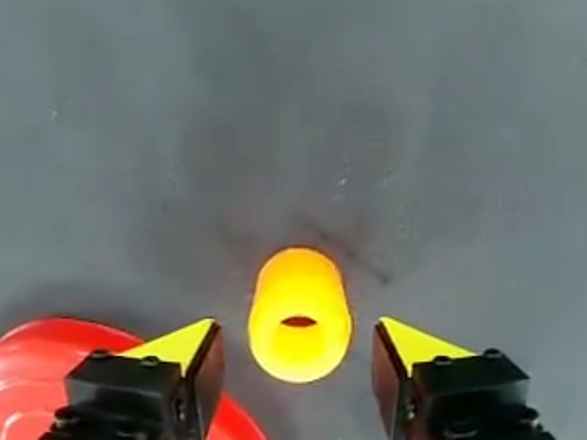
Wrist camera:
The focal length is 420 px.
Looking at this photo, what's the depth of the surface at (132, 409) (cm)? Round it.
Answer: around 7 cm
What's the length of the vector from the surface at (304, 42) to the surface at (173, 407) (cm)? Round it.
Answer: around 13 cm
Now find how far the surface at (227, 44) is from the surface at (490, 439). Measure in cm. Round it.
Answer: around 15 cm
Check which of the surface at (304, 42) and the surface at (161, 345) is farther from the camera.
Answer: the surface at (304, 42)
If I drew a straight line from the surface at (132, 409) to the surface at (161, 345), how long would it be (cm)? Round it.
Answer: around 3 cm
